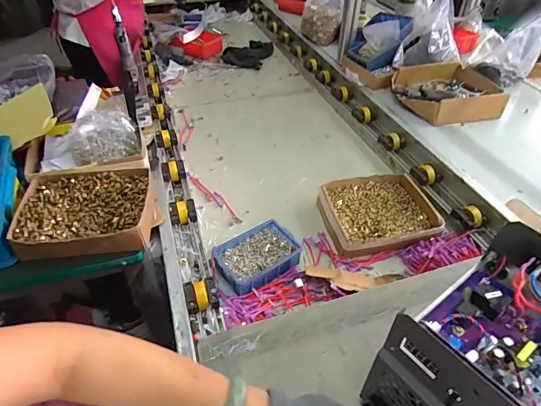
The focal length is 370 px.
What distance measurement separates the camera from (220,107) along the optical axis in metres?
1.200

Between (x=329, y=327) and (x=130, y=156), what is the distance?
50.1 cm

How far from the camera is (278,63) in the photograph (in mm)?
1456

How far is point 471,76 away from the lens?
3.608ft

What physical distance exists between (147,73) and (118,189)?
2.385 feet

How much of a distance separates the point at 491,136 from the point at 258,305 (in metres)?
1.061

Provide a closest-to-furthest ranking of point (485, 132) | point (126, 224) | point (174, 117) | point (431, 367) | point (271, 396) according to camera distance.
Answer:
point (431, 367) < point (271, 396) < point (126, 224) < point (174, 117) < point (485, 132)

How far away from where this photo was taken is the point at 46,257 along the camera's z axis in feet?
2.031

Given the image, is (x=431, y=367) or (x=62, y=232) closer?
(x=431, y=367)

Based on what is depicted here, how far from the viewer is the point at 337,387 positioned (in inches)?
19.02

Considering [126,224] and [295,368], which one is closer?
[295,368]

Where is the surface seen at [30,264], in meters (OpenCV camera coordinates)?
(-0.399, 0.103, 0.618)

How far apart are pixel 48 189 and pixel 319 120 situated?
0.719 metres

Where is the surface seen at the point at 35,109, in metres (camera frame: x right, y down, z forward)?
(-0.464, -0.184, 0.732)

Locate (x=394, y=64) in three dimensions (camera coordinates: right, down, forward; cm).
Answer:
(36.2, -40.3, 108.3)

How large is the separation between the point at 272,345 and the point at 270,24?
62.19 inches

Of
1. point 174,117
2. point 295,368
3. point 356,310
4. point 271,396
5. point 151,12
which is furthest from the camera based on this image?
point 151,12

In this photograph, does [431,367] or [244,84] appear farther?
[244,84]

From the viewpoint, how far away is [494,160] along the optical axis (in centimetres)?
85.9

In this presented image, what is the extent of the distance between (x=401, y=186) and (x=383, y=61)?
487 millimetres

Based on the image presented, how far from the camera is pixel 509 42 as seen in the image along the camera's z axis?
1.133 metres

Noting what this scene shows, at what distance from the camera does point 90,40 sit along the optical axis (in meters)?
1.347

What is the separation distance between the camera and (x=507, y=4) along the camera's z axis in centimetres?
167.7
